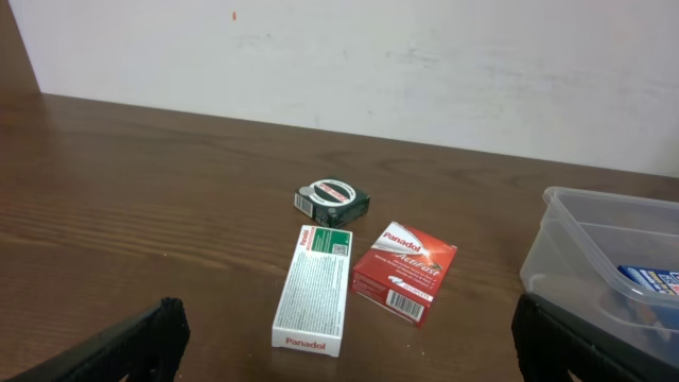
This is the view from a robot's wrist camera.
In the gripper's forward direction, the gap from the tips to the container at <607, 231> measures 21.9 cm.
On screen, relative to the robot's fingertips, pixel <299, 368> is lower.
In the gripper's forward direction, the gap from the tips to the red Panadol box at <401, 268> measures 17.0 cm.
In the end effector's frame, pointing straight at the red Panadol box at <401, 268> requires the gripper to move down.
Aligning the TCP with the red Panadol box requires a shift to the right.
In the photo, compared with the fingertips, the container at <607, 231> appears higher.
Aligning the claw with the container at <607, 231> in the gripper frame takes 26.5 cm right and 11.3 cm down.
